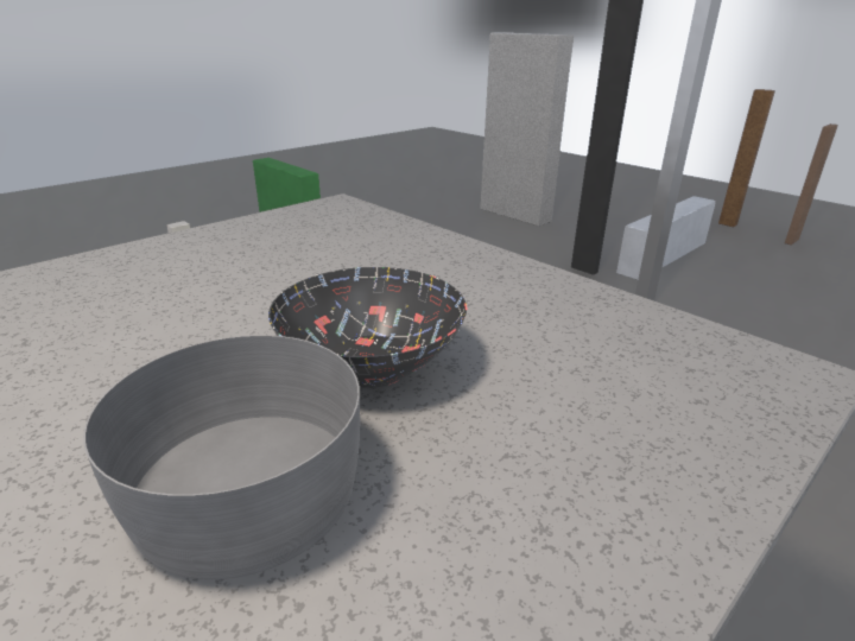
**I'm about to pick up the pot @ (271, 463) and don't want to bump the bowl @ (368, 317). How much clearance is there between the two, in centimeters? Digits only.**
0.8

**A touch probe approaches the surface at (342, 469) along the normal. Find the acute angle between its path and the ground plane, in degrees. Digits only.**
4

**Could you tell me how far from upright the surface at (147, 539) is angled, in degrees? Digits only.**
7

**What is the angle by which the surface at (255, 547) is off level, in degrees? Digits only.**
82

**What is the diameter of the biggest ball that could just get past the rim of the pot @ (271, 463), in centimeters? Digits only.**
19.7

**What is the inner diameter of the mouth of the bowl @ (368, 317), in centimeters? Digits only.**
21.0

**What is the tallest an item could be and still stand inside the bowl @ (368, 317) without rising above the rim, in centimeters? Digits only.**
6.9

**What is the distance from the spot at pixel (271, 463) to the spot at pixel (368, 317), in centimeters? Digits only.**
24.9

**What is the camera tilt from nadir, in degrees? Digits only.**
62

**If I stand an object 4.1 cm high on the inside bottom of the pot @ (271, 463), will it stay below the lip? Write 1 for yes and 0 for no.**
1

